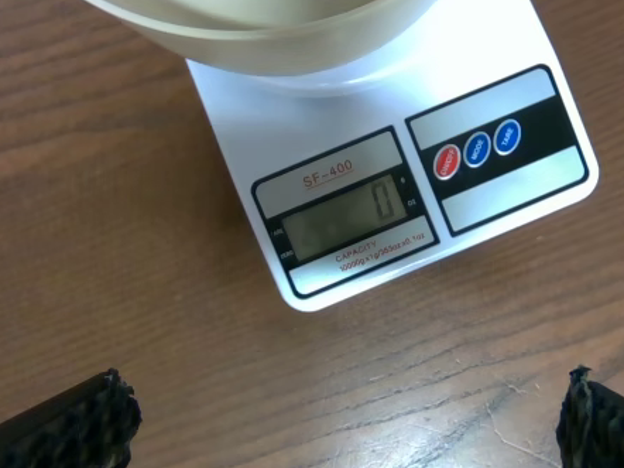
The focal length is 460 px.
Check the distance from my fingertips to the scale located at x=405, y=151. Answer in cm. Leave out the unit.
13.0
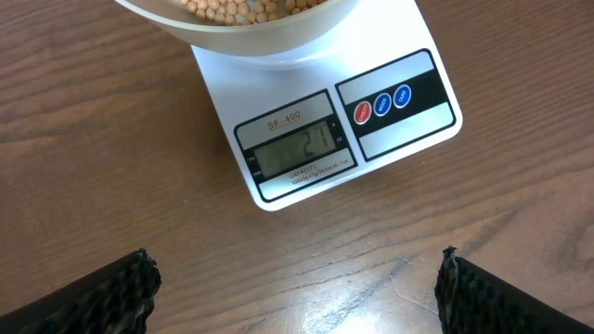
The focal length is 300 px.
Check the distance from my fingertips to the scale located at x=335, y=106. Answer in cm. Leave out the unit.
12.9
